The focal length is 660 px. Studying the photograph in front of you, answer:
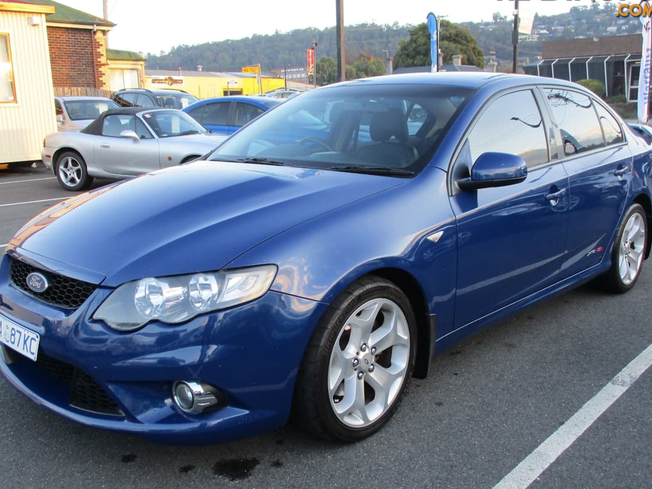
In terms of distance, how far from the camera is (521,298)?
3704mm

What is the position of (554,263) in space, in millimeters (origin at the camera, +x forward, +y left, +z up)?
(3892, -1339, -109)

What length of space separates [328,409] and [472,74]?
2.33 m

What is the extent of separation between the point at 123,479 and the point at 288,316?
93cm

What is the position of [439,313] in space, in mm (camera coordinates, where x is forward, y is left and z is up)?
(3086, -532, -324)

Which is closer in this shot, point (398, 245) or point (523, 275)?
point (398, 245)

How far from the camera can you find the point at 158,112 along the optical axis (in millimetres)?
10516

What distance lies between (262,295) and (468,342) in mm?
1999

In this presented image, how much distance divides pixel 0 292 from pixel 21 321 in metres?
0.31

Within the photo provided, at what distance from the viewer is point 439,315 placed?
10.1 ft

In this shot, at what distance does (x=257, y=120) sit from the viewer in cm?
430

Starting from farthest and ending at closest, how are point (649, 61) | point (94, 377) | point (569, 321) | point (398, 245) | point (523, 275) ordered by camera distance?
point (649, 61), point (569, 321), point (523, 275), point (398, 245), point (94, 377)

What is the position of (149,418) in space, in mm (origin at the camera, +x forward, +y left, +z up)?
(2380, 645, -634)

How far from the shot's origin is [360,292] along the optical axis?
2660 millimetres

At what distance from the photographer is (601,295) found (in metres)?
4.93

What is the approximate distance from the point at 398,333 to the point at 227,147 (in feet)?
5.84

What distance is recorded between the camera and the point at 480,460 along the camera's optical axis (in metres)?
2.74

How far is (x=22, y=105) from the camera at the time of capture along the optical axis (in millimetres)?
13316

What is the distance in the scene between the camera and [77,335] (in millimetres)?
2395

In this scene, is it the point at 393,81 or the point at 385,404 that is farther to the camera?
the point at 393,81

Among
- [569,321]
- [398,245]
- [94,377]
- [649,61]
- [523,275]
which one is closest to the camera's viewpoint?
[94,377]

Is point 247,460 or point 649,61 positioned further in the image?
point 649,61

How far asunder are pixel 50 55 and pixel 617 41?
3851cm
